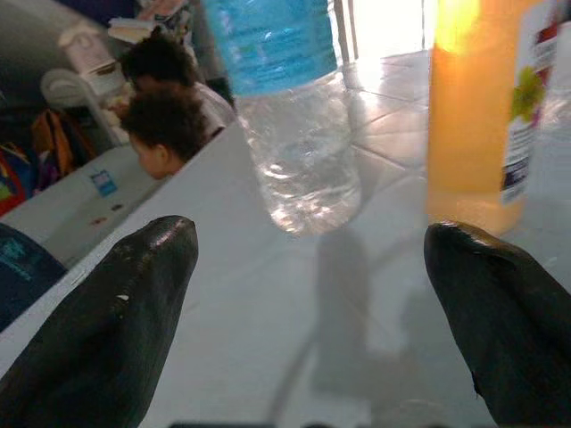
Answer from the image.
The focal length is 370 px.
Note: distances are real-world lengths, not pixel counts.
Prompt: how far apart the spot at pixel (460, 339) and the spot at pixel (268, 371)
Round it.
Response: ~10 cm

Prompt: how far apart the spot at pixel (352, 316) and the spot at pixel (437, 289)
Round it.
Response: ~8 cm

Prompt: how far apart the spot at pixel (254, 19) and the spot at pixel (474, 177)
Round it.
Response: ~13 cm

Prompt: Tell me the distance between the camera and the spot at pixel (437, 289). Round it.
Response: ~10 cm

Prompt: Which sits closer to the camera, the spot at pixel (314, 69) or the spot at pixel (268, 371), in this frame?
Response: The spot at pixel (268, 371)

Prompt: I'm trying to tell which is farther from the camera, the spot at pixel (460, 339) or the spot at pixel (352, 316).
Response: The spot at pixel (352, 316)

Prompt: Guess how far the spot at pixel (474, 177) is from the lens. Round it.
Response: ~18 cm

